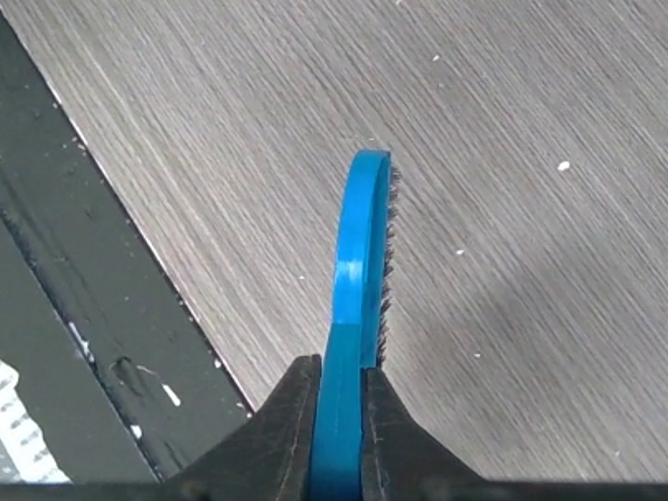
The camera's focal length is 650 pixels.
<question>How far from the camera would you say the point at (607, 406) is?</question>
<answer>approx. 0.285 m</answer>
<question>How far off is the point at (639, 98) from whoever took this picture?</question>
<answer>approx. 0.296 m</answer>
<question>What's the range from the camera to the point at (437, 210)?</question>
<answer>approx. 0.310 m</answer>
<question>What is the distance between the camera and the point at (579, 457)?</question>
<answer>approx. 0.285 m</answer>
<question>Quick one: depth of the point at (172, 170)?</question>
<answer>approx. 0.340 m</answer>
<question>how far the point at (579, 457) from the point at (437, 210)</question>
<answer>approx. 0.132 m</answer>
